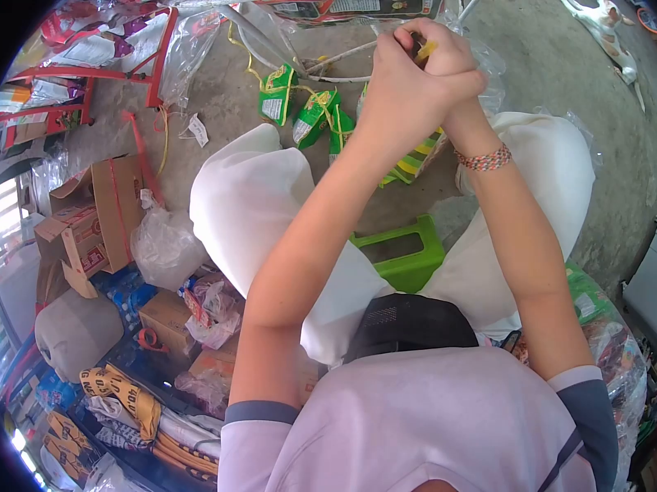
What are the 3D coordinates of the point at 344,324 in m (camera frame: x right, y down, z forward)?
(0.023, 0.118, 0.365)

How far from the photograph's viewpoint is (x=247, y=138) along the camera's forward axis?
43.5cm

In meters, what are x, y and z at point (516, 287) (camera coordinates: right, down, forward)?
(0.213, 0.046, 0.226)

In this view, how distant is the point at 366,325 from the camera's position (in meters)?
0.349

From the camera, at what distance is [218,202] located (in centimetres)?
25.4

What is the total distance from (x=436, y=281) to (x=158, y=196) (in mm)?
980

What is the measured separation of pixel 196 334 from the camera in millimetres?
872

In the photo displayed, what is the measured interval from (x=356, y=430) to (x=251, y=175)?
0.273 m

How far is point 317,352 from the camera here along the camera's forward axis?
0.391m

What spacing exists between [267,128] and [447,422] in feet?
1.965

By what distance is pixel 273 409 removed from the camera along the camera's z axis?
7.65 inches

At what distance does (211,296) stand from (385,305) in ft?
2.310

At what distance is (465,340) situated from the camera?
305mm

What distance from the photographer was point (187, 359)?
0.877m

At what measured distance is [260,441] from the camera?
0.158 m

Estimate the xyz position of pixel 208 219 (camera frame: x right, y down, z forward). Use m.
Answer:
(-0.135, -0.030, 0.260)
